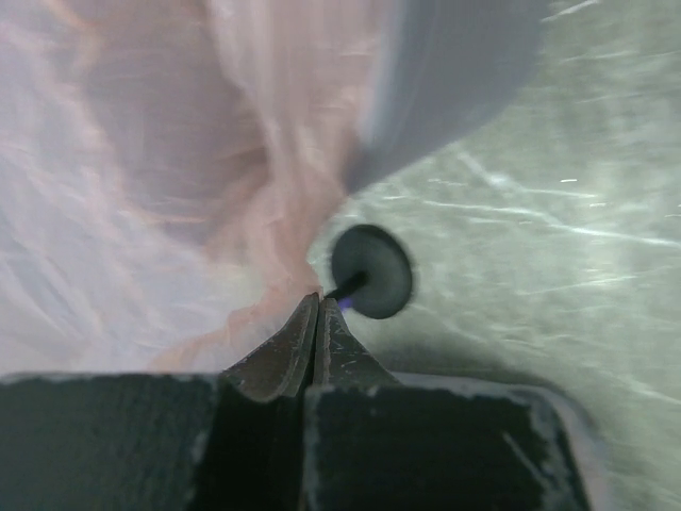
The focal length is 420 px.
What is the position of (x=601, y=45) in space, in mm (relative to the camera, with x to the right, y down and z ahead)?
(192, -155, 300)

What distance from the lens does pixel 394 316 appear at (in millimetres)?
502

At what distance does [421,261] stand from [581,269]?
0.153m

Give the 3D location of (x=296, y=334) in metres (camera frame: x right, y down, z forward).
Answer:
(-0.011, 0.020, 0.107)

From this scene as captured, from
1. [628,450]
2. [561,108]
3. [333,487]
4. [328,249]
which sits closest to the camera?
[333,487]

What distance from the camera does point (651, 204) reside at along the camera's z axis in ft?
1.031

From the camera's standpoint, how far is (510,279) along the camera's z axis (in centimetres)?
40.0

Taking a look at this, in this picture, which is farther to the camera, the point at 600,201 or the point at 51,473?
the point at 600,201

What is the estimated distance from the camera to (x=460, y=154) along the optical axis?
38.9cm

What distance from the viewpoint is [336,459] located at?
3.1 centimetres

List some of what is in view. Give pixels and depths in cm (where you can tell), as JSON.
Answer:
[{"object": "dark disc", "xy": [370, 272], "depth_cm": 47.7}, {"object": "table", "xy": [553, 256], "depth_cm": 36.9}, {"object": "pink bag", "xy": [160, 170]}]

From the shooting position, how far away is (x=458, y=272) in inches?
16.98

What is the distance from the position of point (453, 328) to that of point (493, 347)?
0.045 m

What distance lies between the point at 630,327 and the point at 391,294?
8.90 inches

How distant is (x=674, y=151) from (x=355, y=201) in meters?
0.287

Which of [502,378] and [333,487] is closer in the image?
[333,487]

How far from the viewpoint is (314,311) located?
0.129 m

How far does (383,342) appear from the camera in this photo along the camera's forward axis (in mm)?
525
